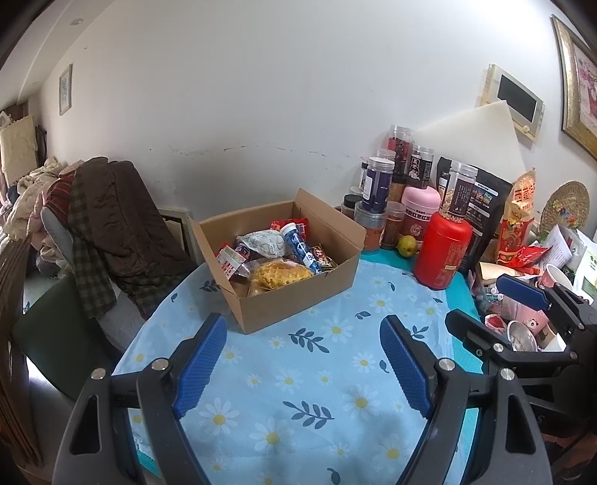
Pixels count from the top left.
### Is it pixel (279, 61) or the daisy cloth at pixel (332, 380) that's closer to the camera?
the daisy cloth at pixel (332, 380)

### How far is the daisy cloth at pixel (332, 380) away from pixel (170, 280)? Use inches. Round it. Don't use digits.
thirty inches

### is pixel (382, 301) nearer to camera compared to pixel (331, 446)
Write 1 for yes and 0 for no.
0

### How far is it from pixel (446, 322) over to pixel (331, 446)? Use inches. Round it. Don't use digits.
eight inches

### What's the camera's distance to pixel (356, 300)? Use inches. Round it. Don't use digits.
seventeen inches

### i need the depth for pixel (358, 99)
Use inches. Round it. Don't use digits.
twenty-two inches

